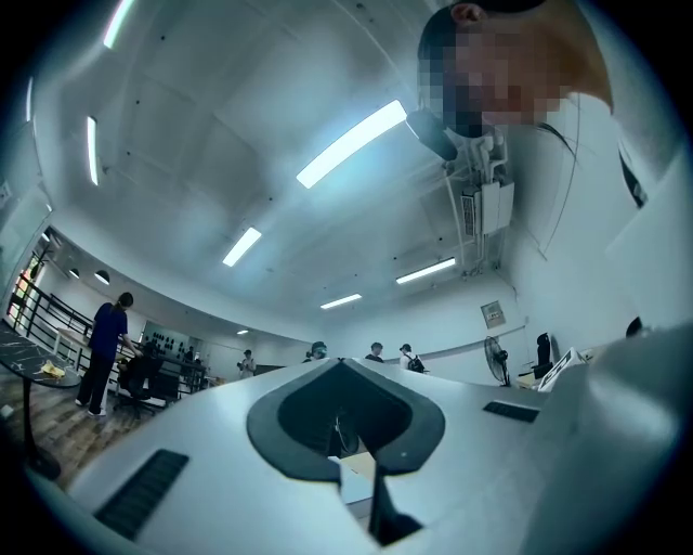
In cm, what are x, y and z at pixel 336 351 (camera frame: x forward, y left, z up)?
(527.5, 32.7, -253.6)

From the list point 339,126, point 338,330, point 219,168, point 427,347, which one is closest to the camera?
point 339,126

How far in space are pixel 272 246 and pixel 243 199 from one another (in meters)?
1.159

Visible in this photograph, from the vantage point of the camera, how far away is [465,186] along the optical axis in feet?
6.728

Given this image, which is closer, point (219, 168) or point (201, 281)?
point (219, 168)

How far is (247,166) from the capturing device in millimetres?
1998

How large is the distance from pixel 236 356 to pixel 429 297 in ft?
24.947

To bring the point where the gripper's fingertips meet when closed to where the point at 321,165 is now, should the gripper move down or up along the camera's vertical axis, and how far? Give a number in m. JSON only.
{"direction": "up", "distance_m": 1.138}

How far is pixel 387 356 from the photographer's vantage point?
4255 millimetres

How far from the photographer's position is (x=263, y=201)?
8.236 ft

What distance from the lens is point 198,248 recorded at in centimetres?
311.3

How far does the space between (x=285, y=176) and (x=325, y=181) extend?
63.1 centimetres

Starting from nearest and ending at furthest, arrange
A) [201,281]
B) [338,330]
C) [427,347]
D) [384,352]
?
[201,281], [427,347], [384,352], [338,330]

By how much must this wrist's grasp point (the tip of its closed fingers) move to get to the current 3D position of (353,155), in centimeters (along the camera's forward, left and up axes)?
(186.5, -10.0, 176.0)

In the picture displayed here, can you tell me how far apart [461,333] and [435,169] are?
3.552 metres

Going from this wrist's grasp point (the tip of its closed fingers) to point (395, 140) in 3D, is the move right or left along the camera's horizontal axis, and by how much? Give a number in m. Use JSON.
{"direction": "right", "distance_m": 0.667}

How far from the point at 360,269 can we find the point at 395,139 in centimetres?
278.0

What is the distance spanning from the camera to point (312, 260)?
12.123ft

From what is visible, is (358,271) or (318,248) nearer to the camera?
(318,248)

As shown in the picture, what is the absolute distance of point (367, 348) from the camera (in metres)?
4.679

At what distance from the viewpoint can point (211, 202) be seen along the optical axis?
237.7cm

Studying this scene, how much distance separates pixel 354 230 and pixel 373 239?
0.437 meters

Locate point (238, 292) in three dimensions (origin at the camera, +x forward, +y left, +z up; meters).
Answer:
(3.780, 2.766, -0.381)

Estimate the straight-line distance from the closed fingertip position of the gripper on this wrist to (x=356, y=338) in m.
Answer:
5.270

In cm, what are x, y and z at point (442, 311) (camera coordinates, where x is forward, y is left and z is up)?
(380.4, -248.1, -88.2)

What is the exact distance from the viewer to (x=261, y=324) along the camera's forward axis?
404.8 centimetres

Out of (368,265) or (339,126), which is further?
(368,265)
